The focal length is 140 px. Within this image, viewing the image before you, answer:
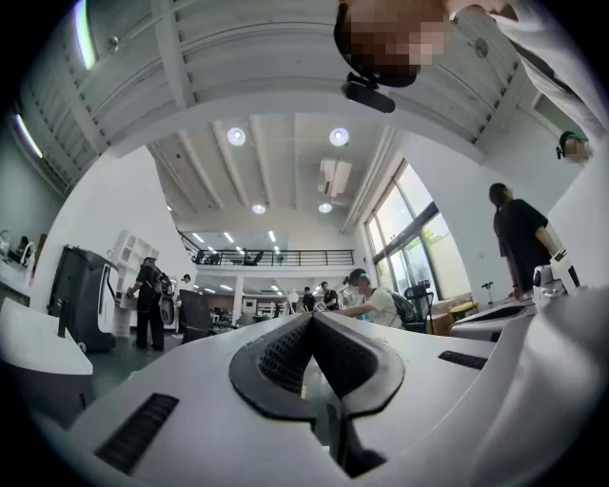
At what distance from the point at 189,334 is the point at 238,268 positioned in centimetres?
520.0

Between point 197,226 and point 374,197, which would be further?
point 197,226

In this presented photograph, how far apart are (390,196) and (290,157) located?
376.5 cm

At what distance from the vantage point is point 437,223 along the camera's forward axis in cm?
261.8

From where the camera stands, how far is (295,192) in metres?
6.239

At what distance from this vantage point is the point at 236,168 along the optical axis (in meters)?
5.070

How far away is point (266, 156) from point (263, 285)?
6064 millimetres

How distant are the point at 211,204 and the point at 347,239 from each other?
23.207 feet

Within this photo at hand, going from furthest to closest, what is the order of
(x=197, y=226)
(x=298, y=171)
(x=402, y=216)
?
1. (x=197, y=226)
2. (x=298, y=171)
3. (x=402, y=216)

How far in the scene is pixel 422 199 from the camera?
9.554ft

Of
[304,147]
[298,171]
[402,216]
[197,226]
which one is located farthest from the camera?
[197,226]

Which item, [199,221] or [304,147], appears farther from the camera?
[199,221]

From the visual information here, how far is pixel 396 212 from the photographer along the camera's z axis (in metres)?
3.982

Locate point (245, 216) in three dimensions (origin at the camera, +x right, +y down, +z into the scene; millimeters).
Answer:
(-3098, -1313, 6856)

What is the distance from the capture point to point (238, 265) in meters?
5.790

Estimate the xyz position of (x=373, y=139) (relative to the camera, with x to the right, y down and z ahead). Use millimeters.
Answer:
(2156, -3382, 3874)

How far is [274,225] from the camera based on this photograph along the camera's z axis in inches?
268.59

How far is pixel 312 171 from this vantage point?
5247 millimetres

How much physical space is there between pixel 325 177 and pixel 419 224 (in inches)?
121.10

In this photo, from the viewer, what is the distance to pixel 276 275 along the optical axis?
5.886 metres

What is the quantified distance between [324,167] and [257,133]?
8.034 ft

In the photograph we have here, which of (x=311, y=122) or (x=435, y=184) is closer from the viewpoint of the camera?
(x=435, y=184)

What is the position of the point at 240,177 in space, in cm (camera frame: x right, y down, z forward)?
(-285.6, -276.9, 548.5)
